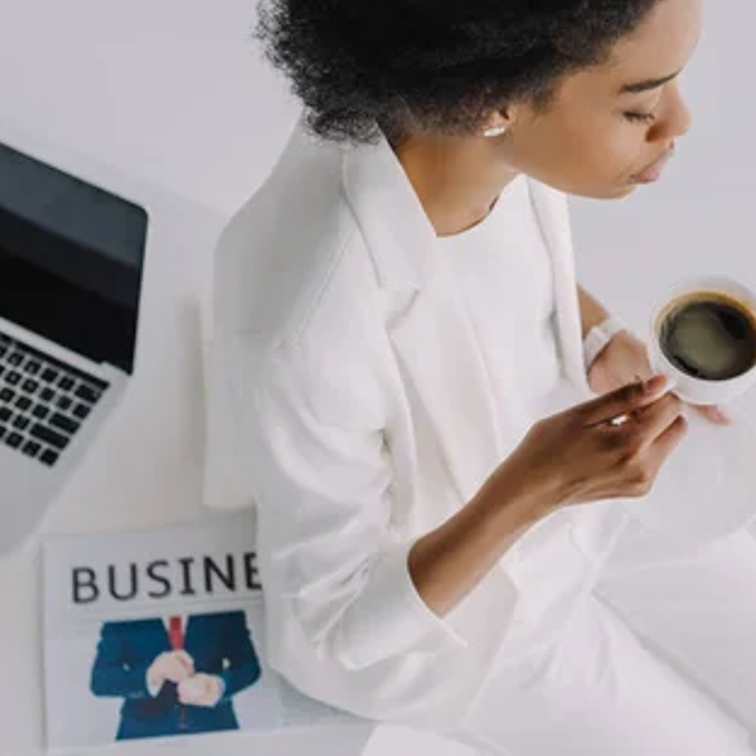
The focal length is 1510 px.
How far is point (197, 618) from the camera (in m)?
1.423
